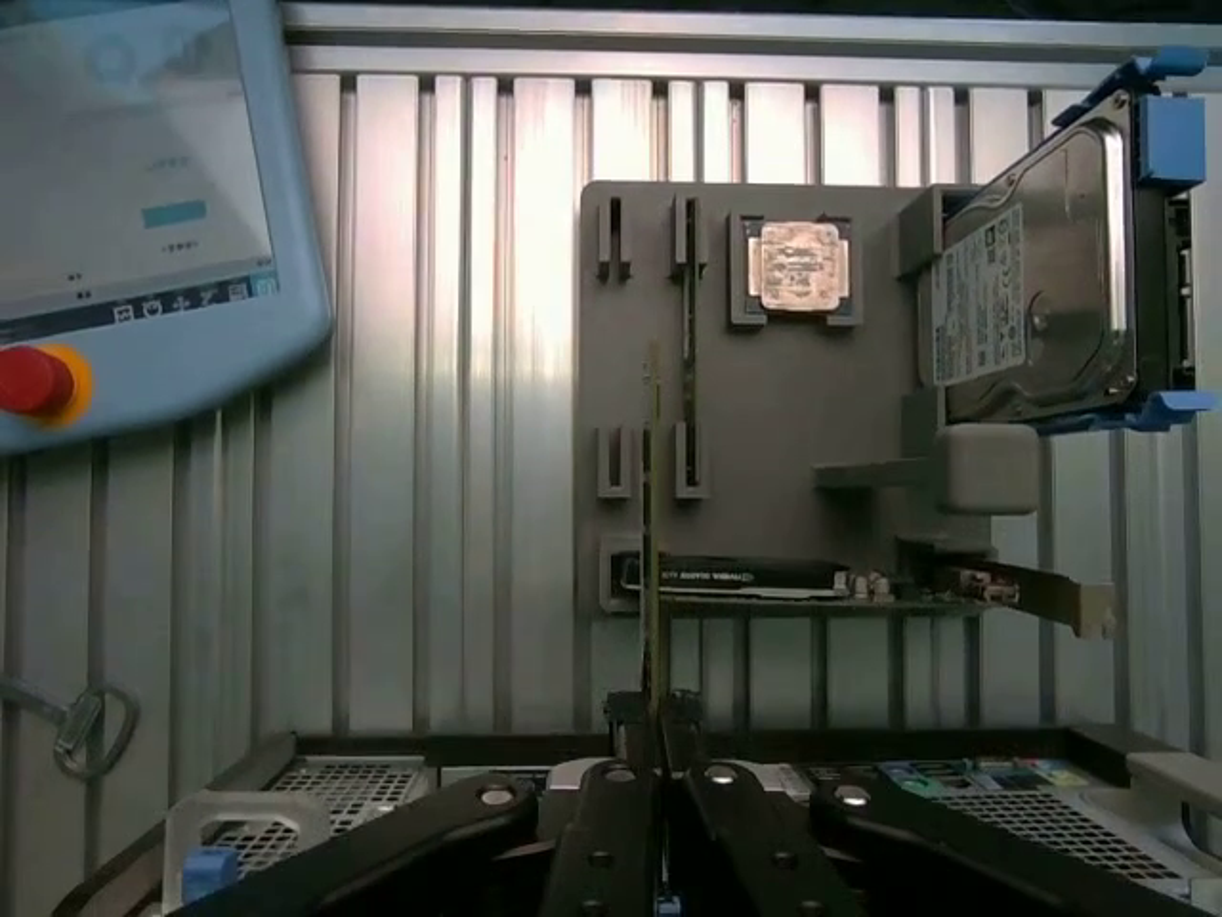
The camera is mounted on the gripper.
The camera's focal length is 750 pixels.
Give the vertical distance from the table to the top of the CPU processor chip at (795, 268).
Approximately 2.2 cm.
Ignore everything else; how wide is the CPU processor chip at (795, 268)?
Approximately 4.9 cm.
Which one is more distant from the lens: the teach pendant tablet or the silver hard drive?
The teach pendant tablet.
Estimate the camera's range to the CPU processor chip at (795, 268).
Approximately 36.3 cm.
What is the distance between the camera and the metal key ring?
Approximately 35.8 cm.
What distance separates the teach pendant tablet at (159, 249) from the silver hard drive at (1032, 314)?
Approximately 37.1 cm.
